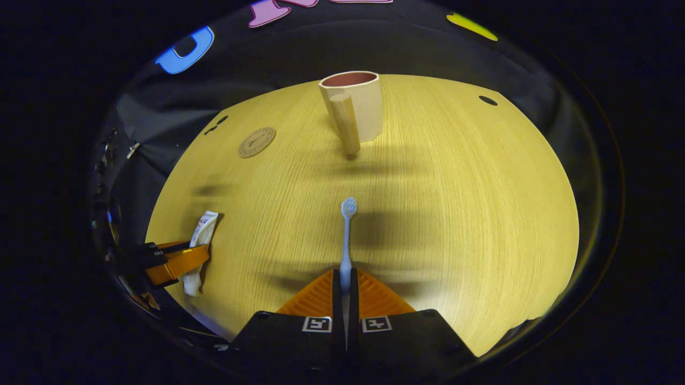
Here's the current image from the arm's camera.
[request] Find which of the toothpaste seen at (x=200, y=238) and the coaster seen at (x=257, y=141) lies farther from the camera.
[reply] The coaster is the farther one.
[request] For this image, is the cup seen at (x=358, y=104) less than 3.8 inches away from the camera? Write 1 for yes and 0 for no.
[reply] 0
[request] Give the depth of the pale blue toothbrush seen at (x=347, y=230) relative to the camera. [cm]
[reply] Roughly 17.1 centimeters.
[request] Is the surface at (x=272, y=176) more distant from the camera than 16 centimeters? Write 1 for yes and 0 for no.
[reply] 1
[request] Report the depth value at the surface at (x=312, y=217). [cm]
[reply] Estimated at 19.6 centimeters.
